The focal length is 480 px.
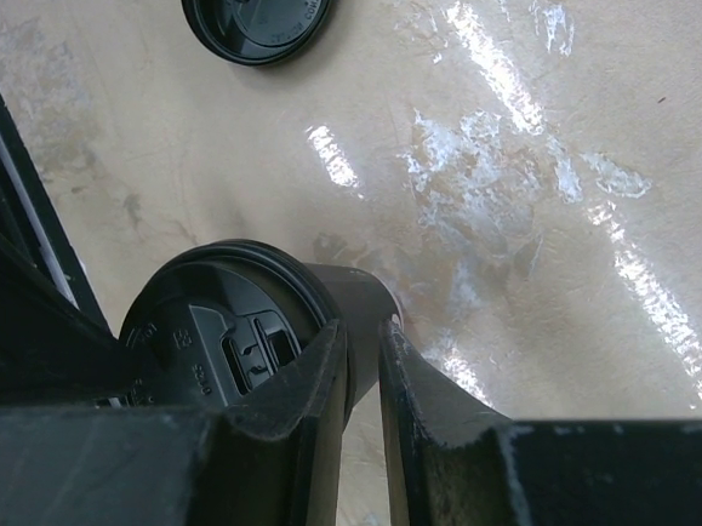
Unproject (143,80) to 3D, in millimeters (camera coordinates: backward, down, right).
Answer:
(-333, -126, -143)

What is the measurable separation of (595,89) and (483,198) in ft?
0.23

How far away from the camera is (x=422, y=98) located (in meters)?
0.25

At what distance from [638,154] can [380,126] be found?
127mm

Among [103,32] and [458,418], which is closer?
[458,418]

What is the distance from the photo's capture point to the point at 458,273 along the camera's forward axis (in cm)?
24.6

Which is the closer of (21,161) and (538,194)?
(538,194)

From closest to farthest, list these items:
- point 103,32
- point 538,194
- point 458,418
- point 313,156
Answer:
1. point 458,418
2. point 538,194
3. point 313,156
4. point 103,32

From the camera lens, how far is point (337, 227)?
0.899 feet

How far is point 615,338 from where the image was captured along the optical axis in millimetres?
216

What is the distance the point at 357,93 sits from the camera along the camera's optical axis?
26.7 cm

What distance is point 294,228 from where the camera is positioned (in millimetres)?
286

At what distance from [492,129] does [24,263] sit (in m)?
0.20

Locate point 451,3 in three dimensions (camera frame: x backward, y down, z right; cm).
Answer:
(-24.3, -13.3, 5.2)

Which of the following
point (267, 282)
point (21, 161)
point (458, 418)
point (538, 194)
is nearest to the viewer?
point (458, 418)

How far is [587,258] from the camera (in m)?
0.22

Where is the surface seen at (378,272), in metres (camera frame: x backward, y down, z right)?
(-0.264, 0.005, 0.016)

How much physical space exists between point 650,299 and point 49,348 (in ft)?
0.77

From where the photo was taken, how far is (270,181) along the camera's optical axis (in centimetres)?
29.2

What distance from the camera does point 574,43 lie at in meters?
0.22

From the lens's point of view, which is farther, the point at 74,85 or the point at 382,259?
the point at 74,85

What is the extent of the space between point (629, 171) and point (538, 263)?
0.188 feet

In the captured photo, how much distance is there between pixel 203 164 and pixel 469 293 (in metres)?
0.19
